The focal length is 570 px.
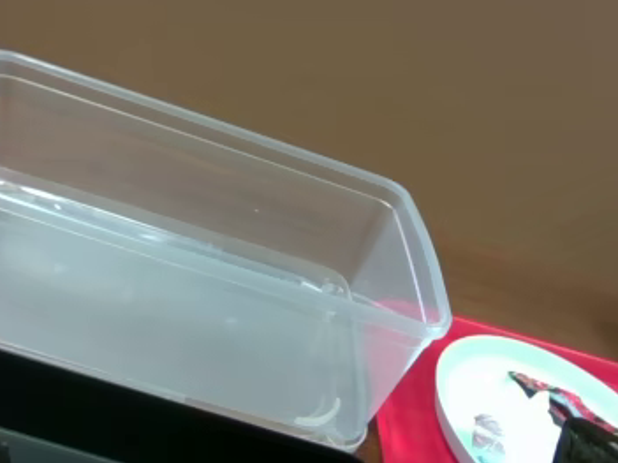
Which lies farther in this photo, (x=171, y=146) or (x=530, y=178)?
(x=530, y=178)

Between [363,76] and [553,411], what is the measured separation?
34.4 centimetres

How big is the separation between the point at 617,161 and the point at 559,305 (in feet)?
0.55

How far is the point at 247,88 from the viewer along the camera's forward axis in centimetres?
57.2

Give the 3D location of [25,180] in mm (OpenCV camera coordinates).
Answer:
(-217, -39, 427)

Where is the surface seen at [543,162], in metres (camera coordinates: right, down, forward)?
(0.248, -0.073, 0.620)

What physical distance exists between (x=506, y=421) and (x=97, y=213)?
334 mm

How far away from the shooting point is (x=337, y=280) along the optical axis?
46.9 cm

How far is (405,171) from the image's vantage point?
0.62 m

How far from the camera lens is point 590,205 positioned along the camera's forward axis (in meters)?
0.65

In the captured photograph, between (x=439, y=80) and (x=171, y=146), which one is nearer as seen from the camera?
(x=171, y=146)

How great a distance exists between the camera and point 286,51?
1.825 ft

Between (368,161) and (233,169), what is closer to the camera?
(233,169)

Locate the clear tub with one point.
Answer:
(124, 245)

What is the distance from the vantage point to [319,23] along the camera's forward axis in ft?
1.79

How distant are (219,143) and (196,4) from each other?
192 millimetres

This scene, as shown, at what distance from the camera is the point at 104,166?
42.5 cm

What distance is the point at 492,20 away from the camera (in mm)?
549
